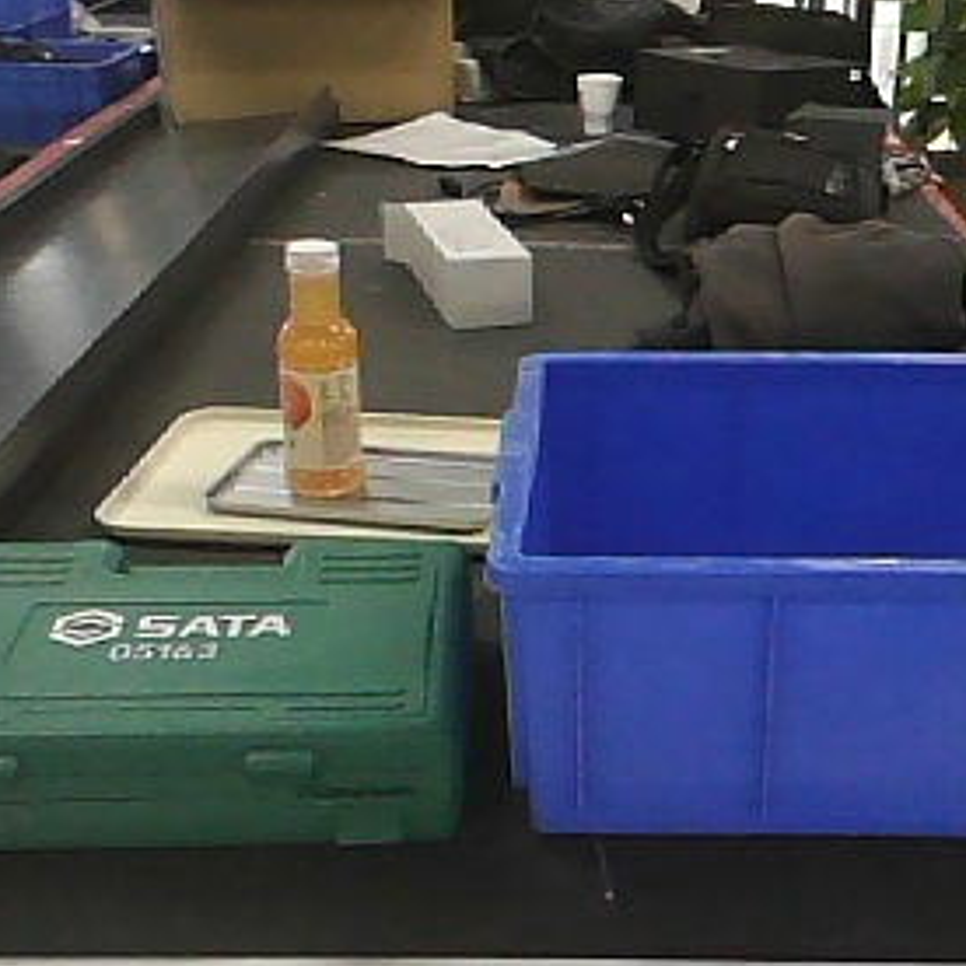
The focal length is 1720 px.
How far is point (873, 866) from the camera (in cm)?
93.9
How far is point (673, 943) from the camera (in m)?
0.923
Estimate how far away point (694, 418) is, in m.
1.182
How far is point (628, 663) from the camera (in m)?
0.900
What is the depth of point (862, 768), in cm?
92.1
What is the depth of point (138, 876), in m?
0.944
